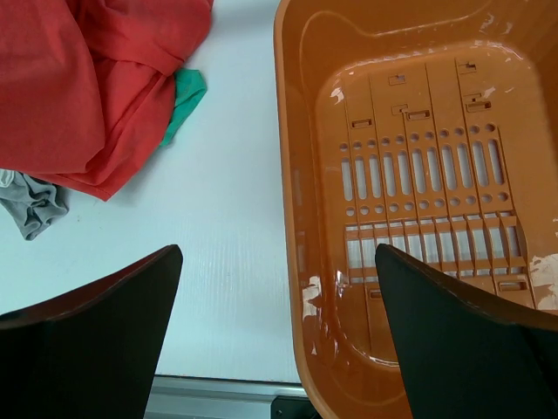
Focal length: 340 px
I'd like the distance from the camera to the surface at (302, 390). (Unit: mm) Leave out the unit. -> 382
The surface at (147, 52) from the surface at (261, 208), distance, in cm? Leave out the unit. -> 24.3
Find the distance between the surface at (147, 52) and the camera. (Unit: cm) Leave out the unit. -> 42.7
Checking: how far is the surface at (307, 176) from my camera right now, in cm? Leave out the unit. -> 30.2
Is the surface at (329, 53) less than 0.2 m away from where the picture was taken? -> no
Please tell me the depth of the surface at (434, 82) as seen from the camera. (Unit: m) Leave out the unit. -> 0.387
